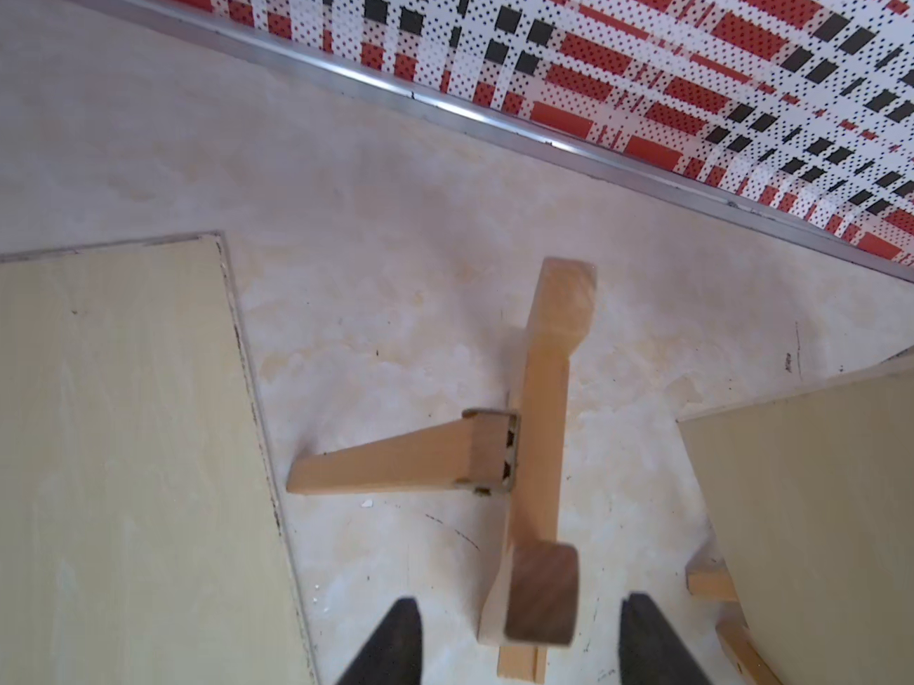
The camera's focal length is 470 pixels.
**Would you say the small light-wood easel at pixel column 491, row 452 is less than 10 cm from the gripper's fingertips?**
yes

